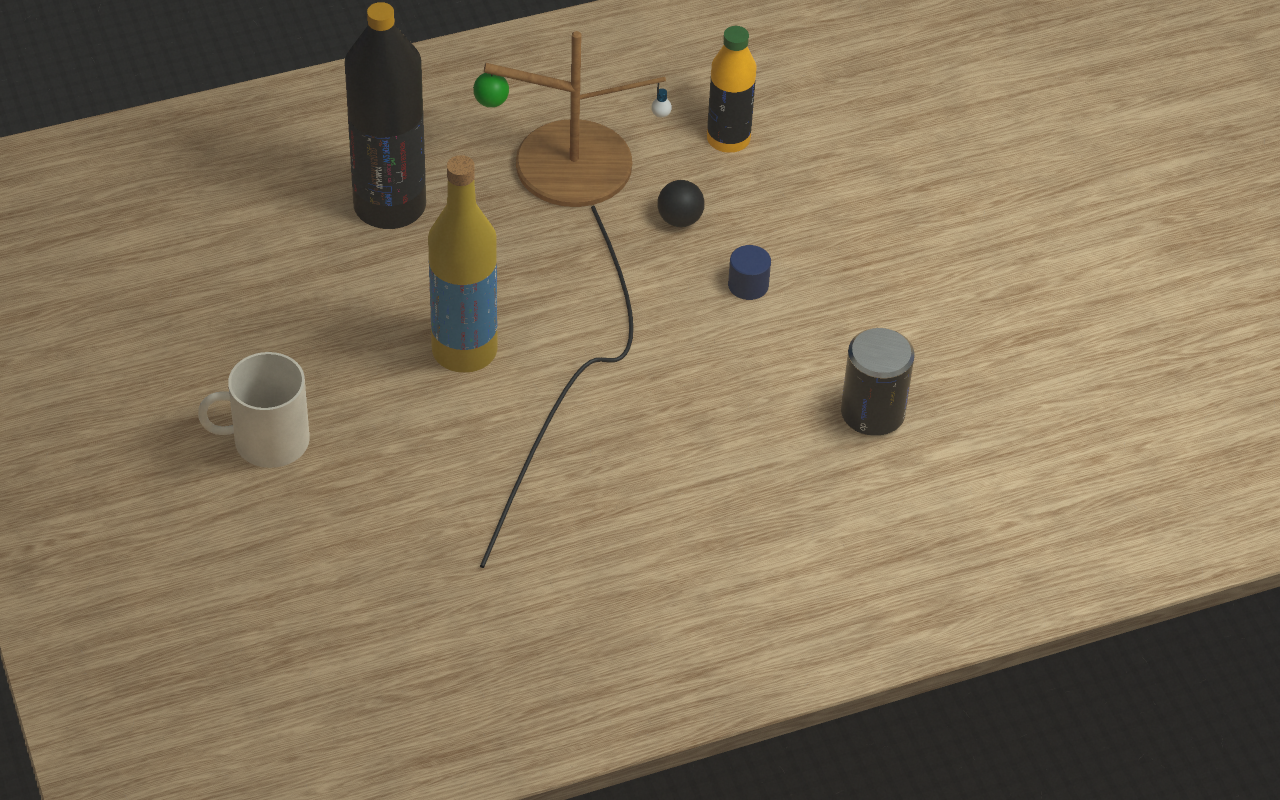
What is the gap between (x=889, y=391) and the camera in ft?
10.984

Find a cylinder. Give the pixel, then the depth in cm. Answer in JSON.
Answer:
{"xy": [749, 272], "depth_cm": 350.5}

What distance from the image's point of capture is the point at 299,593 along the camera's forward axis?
3246mm

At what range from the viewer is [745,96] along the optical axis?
3627mm

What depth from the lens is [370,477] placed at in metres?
3.351

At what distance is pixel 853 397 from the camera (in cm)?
337.4

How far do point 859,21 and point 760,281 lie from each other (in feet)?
1.649

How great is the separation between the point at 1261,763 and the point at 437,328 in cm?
141.8

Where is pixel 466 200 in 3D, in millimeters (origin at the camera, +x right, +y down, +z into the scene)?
(-189, -217, 3270)

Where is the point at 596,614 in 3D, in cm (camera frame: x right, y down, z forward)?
(-4.7, 23.1, 324.0)

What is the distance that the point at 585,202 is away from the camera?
3.620 metres

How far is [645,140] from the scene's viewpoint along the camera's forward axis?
3704 mm

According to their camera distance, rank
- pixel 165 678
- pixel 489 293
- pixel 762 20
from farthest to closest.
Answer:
pixel 762 20 → pixel 489 293 → pixel 165 678

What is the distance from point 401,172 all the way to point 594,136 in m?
0.281

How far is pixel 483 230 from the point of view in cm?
330.9

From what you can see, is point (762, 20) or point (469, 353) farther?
point (762, 20)

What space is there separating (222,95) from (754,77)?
0.666 m

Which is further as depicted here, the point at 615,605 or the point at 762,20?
the point at 762,20

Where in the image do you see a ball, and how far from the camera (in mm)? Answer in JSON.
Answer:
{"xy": [681, 203], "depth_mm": 3569}
